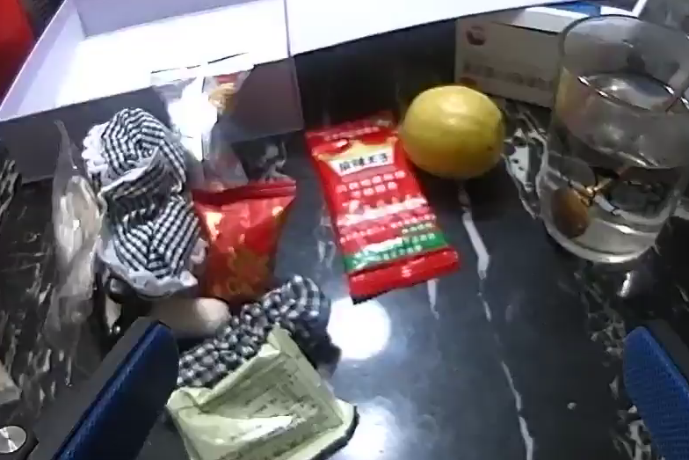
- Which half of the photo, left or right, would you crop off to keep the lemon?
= left
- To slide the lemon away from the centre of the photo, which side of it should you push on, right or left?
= left
